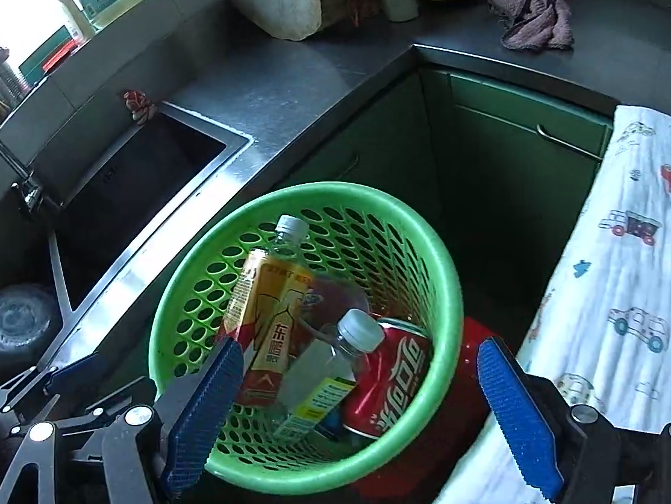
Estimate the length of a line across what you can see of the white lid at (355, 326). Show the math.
Actual size: about 4.0 cm
Edge pixels: (343, 316), (378, 345)
Size in pixels = sqrt((378 - 343)^2 + (345 - 316)^2) = 45 px
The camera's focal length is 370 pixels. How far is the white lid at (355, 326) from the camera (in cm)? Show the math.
Distance = focal length * actual size / size in pixels = 370 * 4.0 / 45 = 32.9 cm
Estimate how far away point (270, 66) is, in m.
0.614
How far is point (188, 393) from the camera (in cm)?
8.2
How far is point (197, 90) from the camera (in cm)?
66.2
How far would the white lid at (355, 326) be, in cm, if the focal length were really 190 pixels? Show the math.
Distance = focal length * actual size / size in pixels = 190 * 4.0 / 45 = 16.9 cm
